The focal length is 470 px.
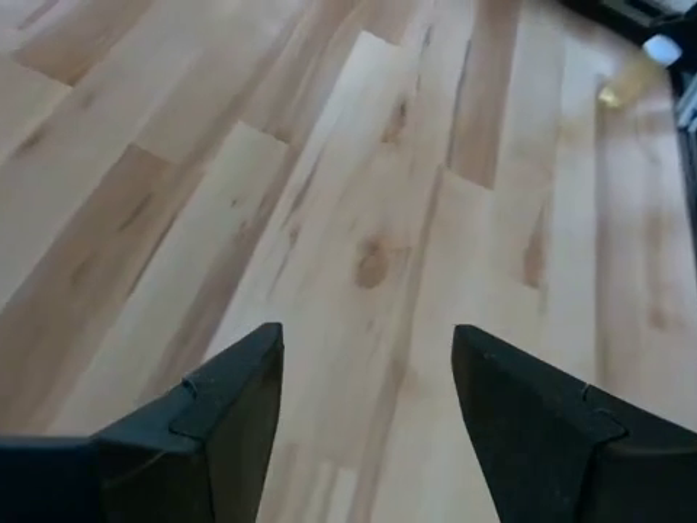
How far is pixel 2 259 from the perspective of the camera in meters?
0.21

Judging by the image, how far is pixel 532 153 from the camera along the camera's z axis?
0.37 m

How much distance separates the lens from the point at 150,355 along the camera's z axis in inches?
8.30

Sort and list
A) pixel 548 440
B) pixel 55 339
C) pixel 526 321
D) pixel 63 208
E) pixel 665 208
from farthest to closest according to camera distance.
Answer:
pixel 665 208
pixel 526 321
pixel 63 208
pixel 55 339
pixel 548 440

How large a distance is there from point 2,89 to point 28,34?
4.5cm

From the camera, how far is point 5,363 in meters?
0.19

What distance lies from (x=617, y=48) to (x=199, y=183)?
471 mm

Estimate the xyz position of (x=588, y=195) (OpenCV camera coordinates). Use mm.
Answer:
(186, -51, 369)

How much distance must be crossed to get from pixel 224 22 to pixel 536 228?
0.856ft

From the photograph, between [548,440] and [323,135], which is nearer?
[548,440]

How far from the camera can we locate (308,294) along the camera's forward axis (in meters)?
0.25

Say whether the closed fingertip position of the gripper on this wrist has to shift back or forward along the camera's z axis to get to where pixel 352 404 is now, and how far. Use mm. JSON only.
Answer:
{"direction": "forward", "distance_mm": 123}

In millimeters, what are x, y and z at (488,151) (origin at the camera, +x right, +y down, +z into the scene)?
(104, -82, 354)

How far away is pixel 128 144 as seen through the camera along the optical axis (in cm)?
25.6

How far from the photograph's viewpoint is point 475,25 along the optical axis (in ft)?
1.41

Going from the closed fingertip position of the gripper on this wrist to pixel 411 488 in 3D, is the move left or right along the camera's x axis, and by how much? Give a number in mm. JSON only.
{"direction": "right", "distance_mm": 23}

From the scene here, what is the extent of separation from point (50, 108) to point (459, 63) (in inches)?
11.95

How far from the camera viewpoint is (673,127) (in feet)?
1.51

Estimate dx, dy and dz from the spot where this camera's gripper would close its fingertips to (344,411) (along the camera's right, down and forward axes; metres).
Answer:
(-0.009, 0.054, 0.120)

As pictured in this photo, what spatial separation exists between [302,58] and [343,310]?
190 mm

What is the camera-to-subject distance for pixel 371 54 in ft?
1.18

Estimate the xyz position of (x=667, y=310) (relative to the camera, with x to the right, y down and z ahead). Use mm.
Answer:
(227, 35, 340)

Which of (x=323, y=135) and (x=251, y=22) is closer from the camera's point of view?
(x=323, y=135)

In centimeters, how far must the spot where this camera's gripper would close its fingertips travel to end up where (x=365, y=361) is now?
13.9

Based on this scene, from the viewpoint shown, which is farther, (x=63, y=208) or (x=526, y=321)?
(x=526, y=321)

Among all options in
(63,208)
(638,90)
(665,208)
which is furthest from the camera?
(638,90)

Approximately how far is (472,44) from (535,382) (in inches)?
15.86
